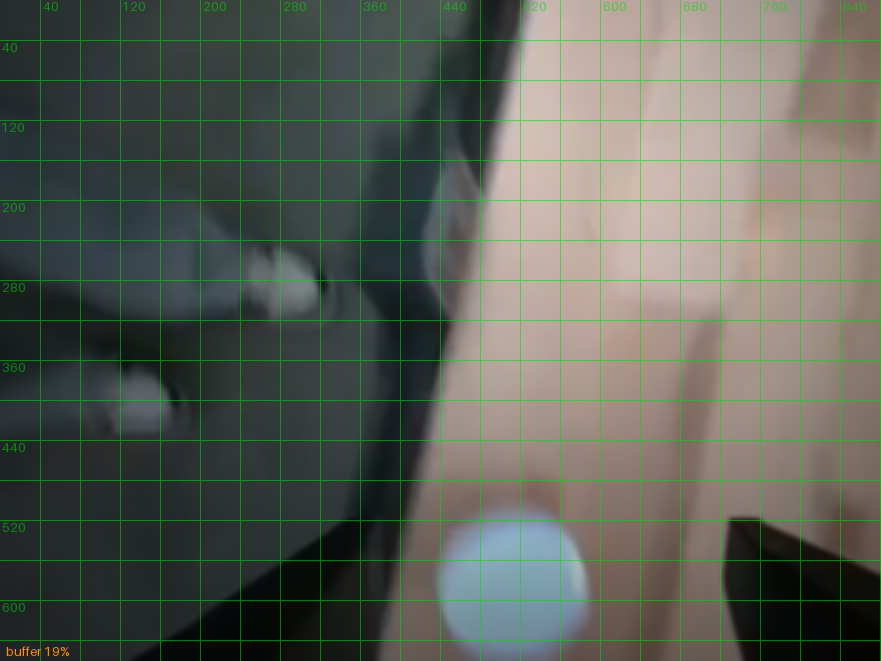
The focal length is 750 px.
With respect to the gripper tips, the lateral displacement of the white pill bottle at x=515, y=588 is 0.005 m to the left.
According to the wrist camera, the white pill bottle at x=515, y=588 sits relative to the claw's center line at 0.052 m down.
